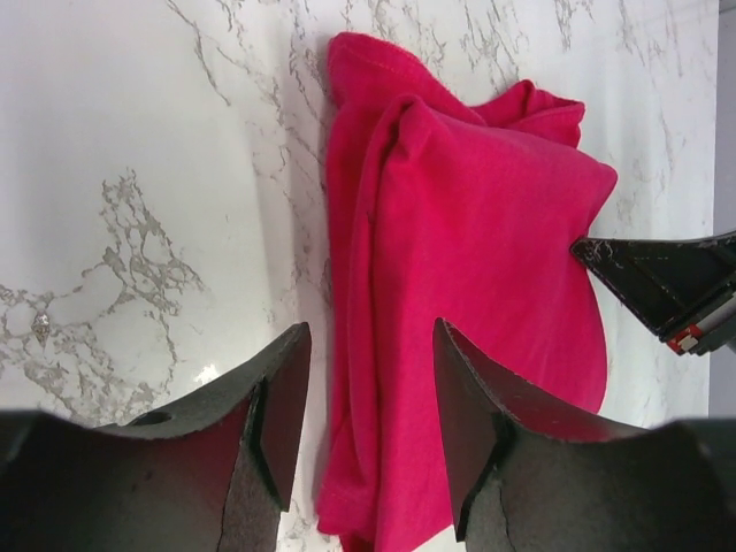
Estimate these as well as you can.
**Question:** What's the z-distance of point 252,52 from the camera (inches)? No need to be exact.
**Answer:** 7 inches.

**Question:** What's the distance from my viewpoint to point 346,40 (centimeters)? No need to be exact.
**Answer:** 18 centimeters.

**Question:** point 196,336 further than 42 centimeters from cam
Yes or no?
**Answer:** No.

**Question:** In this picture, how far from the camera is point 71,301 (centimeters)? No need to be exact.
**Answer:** 15 centimeters.

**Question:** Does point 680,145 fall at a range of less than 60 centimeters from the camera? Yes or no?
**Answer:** Yes.

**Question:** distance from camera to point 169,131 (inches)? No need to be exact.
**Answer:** 6 inches.

